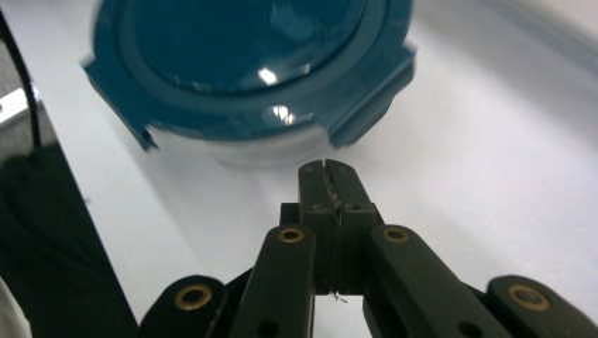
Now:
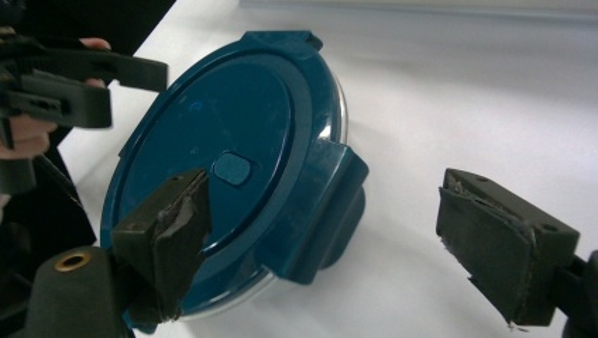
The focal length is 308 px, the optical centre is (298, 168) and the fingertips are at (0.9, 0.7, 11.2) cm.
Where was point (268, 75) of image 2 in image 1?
out of view
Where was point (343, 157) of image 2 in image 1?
[407, 58]
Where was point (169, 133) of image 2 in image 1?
out of view
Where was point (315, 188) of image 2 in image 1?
[379, 69]
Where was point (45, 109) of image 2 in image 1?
out of view
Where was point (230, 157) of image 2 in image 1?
[292, 12]
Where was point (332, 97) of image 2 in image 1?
[409, 6]
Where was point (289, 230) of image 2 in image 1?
[349, 92]
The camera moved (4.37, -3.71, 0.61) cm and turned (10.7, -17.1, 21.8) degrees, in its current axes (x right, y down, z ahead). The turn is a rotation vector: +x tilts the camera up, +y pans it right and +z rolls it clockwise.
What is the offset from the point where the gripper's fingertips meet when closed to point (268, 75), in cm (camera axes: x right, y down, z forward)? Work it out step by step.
Same point in image 1: out of view, so can't triangulate
Depth by eye: about 14.7 cm
Right of the camera = (x - centre x) * depth / focal length = (268 - 298) * 14.7 / 308 = -1.4 cm
Down from the camera = (y - centre y) * depth / focal length = (75 - 168) * 14.7 / 308 = -4.4 cm
Offset = (right, down, depth) - fingertips = (-1.4, -4.4, 14.7) - (0.9, 0.7, 11.2) = (-2.3, -5.1, 3.5) cm
Between the fingers? no
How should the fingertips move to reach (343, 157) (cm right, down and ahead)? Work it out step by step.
Same point in image 1: (407, 58)
Lens distortion: small
With the camera's turn undone = (407, 58) rotated by (-10.7, 17.1, -21.8) degrees = (467, 56)
Parallax in x = 467 - 343 = 124 px
Pixels from centre = 467 - 298 = 169 px
Depth = (focal length * move right - pixels from centre * move ahead) / parallax = (308 * 4.37 - 169 * 0.61) / 124 = (1345.96 - 103.09) / 124 = 1242.87 / 124 = 10.0 cm
Right of the camera = (x - centre x) * depth / focal length = (343 - 298) * 10.0 / 308 = 1.5 cm
Down from the camera = (y - centre y) * depth / focal length = (157 - 168) * 10.0 / 308 = -0.4 cm
Offset = (right, down, depth) - fingertips = (1.5, -0.4, 10.0) - (0.9, 0.7, 11.2) = (0.6, -1.1, -1.2) cm
Between the fingers? maybe
